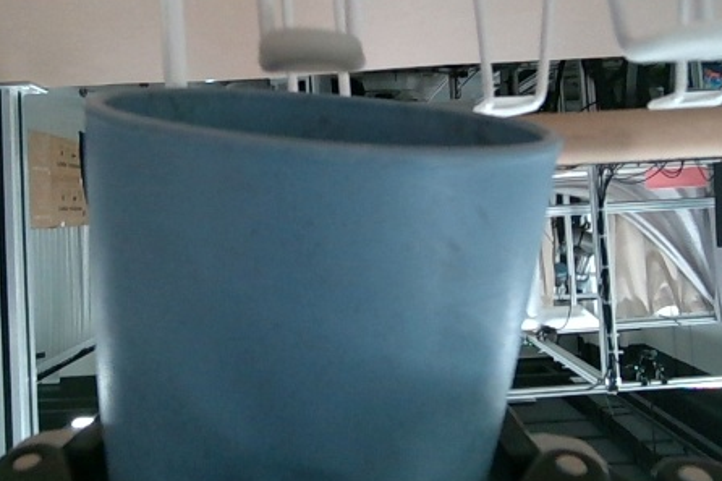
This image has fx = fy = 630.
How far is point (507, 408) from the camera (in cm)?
12.7
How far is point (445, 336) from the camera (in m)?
0.091
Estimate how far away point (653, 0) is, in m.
0.613
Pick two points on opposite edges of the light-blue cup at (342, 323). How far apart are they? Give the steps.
Actual span ≈ 6.9 cm
Endpoints: (99, 319), (520, 327)
Span in the image = √((520 - 99)² + (327 - 319)²) = 421 px
